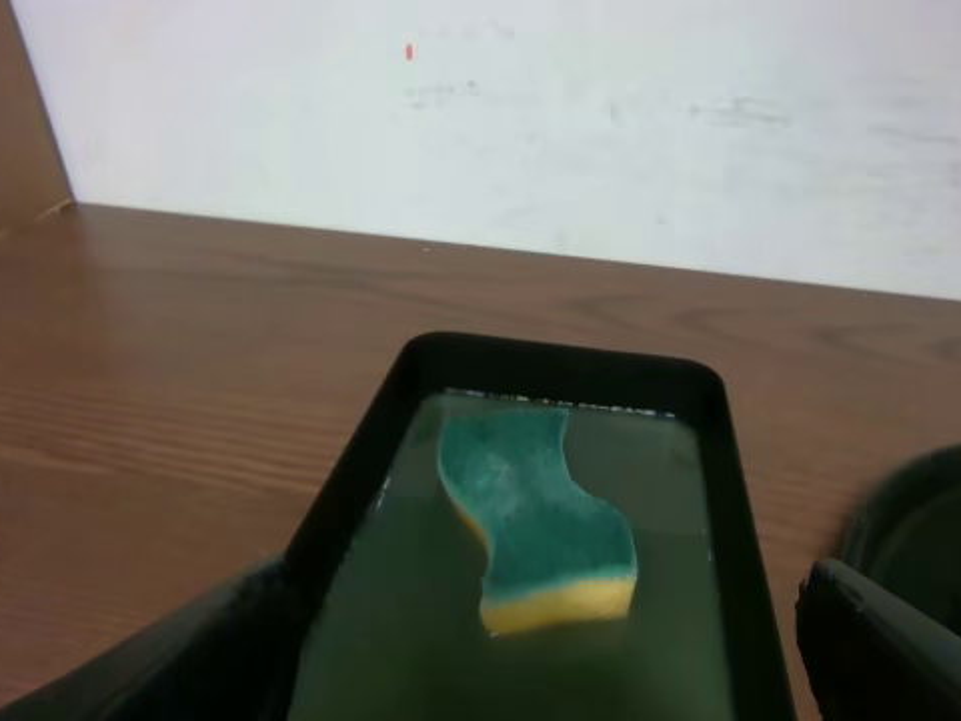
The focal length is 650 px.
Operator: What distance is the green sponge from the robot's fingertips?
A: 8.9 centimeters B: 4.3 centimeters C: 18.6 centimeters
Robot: C
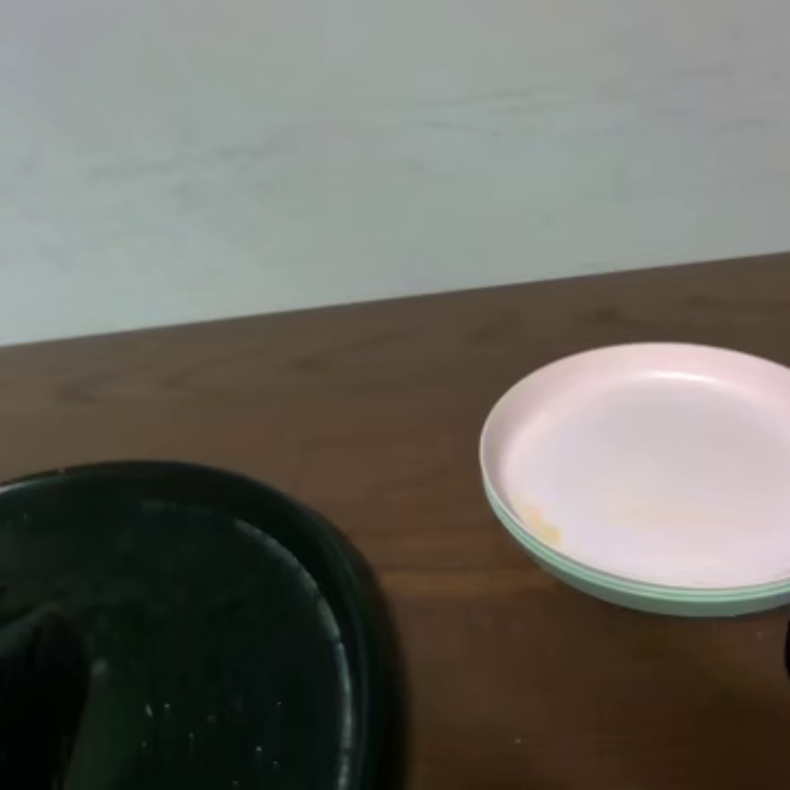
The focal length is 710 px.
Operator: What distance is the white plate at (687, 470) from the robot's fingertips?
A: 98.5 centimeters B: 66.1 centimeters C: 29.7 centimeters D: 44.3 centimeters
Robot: C
